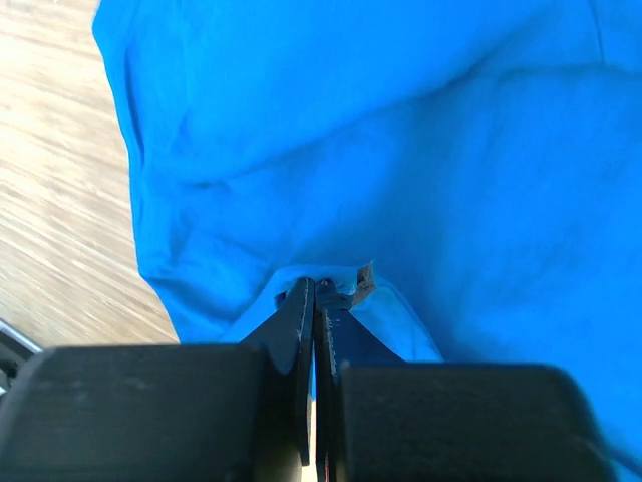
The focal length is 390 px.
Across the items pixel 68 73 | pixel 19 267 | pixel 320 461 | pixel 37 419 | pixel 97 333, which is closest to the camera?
pixel 37 419

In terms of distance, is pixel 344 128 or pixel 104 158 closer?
pixel 344 128

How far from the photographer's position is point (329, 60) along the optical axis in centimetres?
15.8

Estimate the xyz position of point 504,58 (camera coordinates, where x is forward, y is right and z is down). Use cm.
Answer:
(13.2, 6.1, -6.1)

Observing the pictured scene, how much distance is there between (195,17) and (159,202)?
0.098 metres

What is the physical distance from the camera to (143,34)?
20.1 cm

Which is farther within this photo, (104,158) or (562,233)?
(104,158)

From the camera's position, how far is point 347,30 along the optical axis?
5.97 inches

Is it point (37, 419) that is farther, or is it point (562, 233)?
point (562, 233)

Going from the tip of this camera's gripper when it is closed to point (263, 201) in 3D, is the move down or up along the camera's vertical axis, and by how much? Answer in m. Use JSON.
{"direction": "up", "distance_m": 0.038}

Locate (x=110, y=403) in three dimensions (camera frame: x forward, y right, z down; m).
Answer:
(0.031, -0.017, 0.013)

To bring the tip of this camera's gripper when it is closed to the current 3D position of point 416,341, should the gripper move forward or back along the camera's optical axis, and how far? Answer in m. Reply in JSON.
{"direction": "forward", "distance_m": 0.030}

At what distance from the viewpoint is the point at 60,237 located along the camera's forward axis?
0.301m

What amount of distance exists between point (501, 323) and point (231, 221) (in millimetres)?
139

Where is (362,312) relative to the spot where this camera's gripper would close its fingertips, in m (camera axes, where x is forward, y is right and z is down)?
(0.034, 0.022, 0.016)

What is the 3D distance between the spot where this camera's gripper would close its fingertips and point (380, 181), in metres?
0.054

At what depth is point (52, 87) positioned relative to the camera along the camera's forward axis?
0.253m

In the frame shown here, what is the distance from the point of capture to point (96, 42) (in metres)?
0.210

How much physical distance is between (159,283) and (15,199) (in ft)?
0.570

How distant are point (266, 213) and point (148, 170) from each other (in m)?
0.078

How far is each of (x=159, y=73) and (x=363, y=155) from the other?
0.120m

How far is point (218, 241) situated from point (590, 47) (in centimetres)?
18.0

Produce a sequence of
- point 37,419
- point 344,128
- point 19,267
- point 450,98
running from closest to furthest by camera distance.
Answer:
1. point 37,419
2. point 450,98
3. point 344,128
4. point 19,267

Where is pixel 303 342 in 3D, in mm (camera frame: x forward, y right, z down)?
(85, -4, 22)

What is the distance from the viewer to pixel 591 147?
0.426ft

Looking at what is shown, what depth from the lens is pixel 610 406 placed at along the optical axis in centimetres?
15.4

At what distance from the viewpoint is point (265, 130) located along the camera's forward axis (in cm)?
17.7
